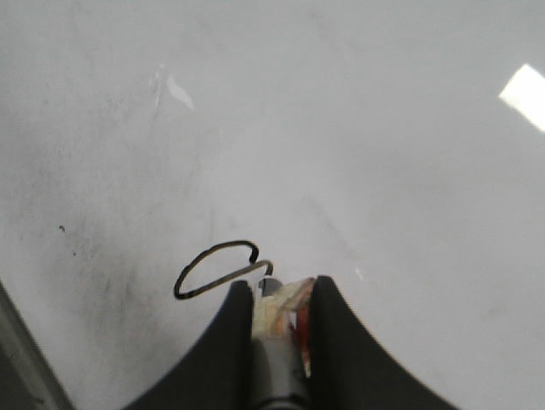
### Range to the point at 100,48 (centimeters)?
about 26.3 cm

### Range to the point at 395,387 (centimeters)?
about 6.6 cm

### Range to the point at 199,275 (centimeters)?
about 22.8 cm

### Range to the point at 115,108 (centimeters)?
about 25.5 cm

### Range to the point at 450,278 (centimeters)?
about 19.1 cm

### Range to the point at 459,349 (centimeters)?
about 18.8 cm

